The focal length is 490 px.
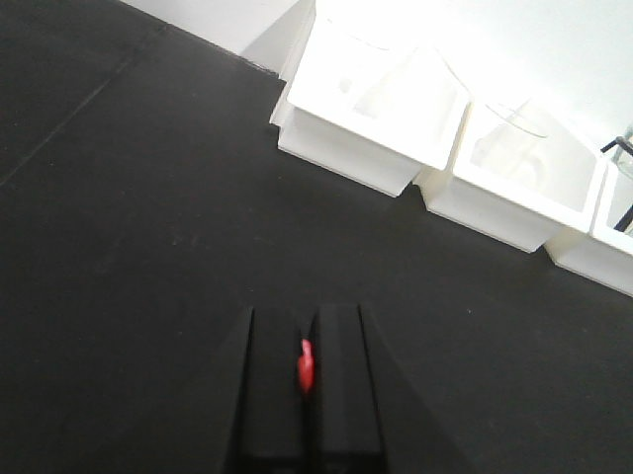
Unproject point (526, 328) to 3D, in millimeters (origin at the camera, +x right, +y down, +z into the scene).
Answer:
(176, 87, 391)

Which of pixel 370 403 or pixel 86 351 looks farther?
pixel 86 351

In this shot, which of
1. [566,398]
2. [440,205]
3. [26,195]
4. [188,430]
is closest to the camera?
[188,430]

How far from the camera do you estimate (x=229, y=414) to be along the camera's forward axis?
0.074 metres

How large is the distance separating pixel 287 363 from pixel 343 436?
0.83 inches

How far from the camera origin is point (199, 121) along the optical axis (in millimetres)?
416

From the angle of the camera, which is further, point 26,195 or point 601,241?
point 601,241

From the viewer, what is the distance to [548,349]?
1.252ft

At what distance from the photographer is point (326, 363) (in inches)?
3.51

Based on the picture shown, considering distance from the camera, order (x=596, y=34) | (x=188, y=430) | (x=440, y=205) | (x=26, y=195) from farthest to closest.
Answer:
(x=596, y=34)
(x=440, y=205)
(x=26, y=195)
(x=188, y=430)

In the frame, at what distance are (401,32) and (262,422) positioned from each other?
1.850 feet

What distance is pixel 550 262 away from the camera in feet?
1.674

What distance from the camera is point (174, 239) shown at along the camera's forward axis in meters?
0.292

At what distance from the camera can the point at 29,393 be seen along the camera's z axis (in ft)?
0.621

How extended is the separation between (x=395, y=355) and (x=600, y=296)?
11.96 inches

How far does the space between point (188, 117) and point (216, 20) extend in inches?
8.19

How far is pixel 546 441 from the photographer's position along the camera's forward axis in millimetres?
299

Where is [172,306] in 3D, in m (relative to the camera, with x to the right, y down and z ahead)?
(-0.069, 0.045, 0.252)

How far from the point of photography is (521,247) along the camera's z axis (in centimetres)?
50.0

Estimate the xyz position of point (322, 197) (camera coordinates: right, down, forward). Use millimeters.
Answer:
(14, -17, 407)

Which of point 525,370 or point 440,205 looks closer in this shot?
point 525,370

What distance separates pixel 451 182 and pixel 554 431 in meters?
0.219

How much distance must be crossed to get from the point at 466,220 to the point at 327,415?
433 millimetres
